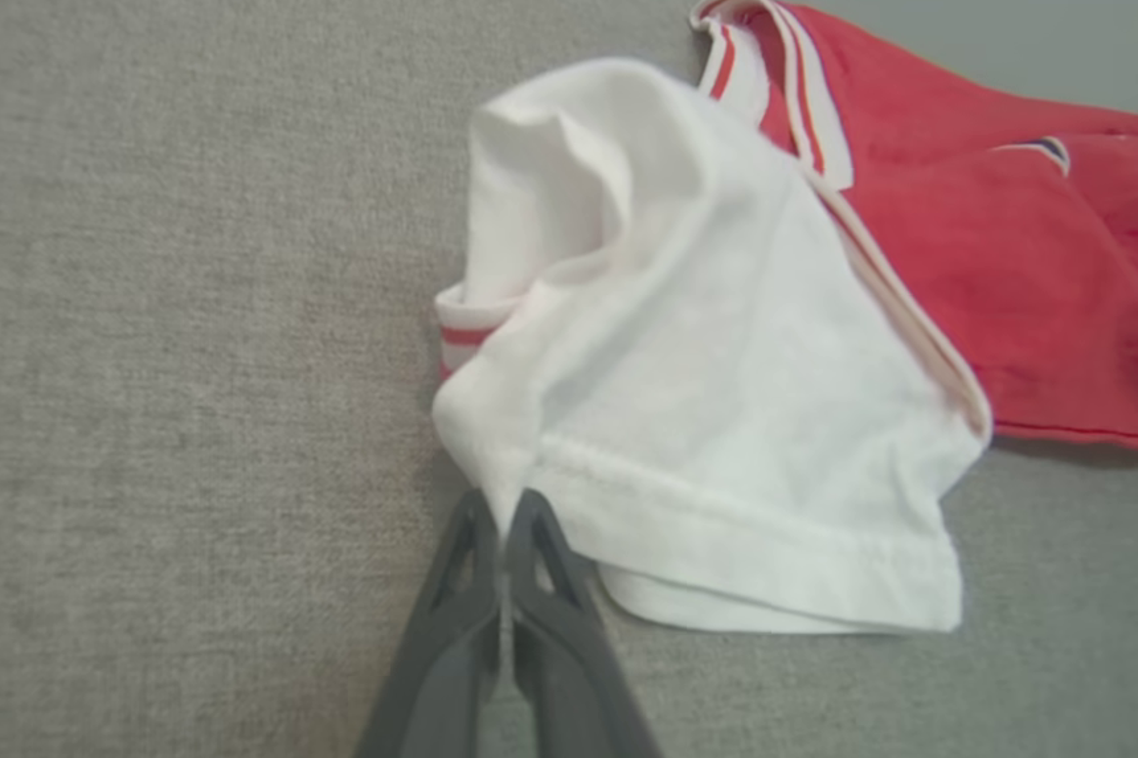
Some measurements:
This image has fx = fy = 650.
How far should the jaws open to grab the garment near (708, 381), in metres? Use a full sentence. The garment near (708, 381) has a width of 0.088 meters.
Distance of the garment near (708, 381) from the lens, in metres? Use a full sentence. The estimated depth of the garment near (708, 381) from the camera is 0.113 meters.
